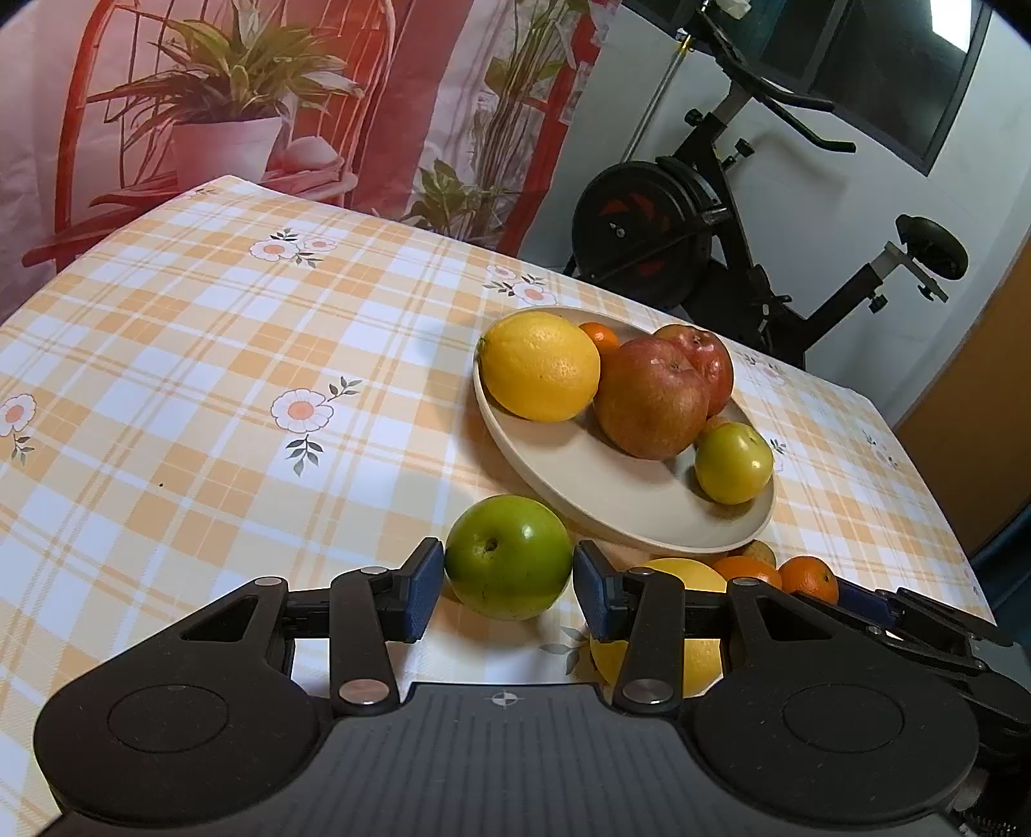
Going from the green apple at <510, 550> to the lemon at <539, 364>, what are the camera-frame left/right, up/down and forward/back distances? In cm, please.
Right: 1.5 centimetres, up: 6.9 centimetres and forward: 9.2 centimetres.
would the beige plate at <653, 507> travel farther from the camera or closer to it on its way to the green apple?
Closer.
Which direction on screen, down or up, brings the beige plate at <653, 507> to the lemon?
Up.
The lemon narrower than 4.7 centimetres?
No.
